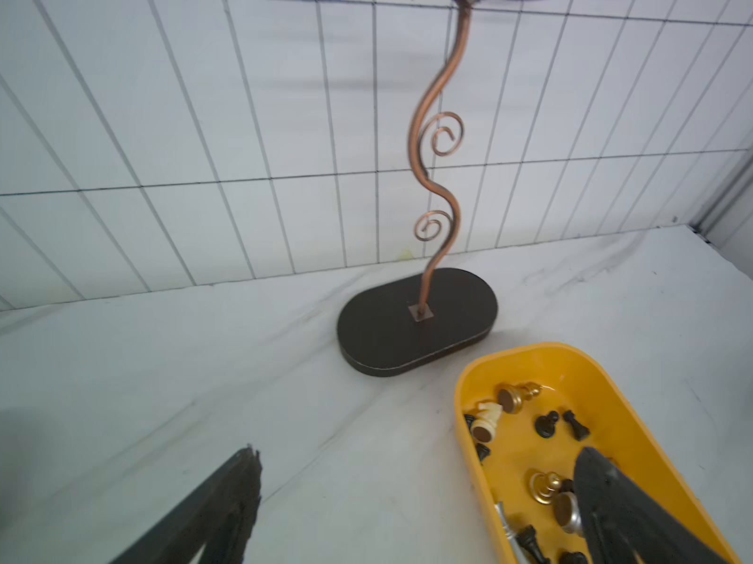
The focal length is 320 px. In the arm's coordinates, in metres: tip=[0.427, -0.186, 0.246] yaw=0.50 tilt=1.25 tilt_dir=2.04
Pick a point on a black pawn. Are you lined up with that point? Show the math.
Black pawn: at (580, 429)
Going straight down, the gripper lands at: (379, 557)
Offset right in the picture ≈ 0.198 m
Offset up in the picture ≈ 0.096 m
Picture right, in the arm's axes = (cos(yaw), sin(yaw)) = (cos(0.50), sin(0.50)) = (0.878, 0.479)
Picture up, in the arm's axes = (-sin(yaw), cos(yaw)) = (-0.479, 0.878)
Move = offset right · picture right + offset up · picture up = 0.198 · (0.878, 0.479) + 0.096 · (-0.479, 0.878) = (0.128, 0.179) m
Target = tip + move = (0.427, -0.186) + (0.128, 0.179) = (0.555, -0.007) m
Length of the move = √(0.128² + 0.179²) = 0.220 m
Lined up (within 0.02 m)? 0.220 ≥ 0.02, so no
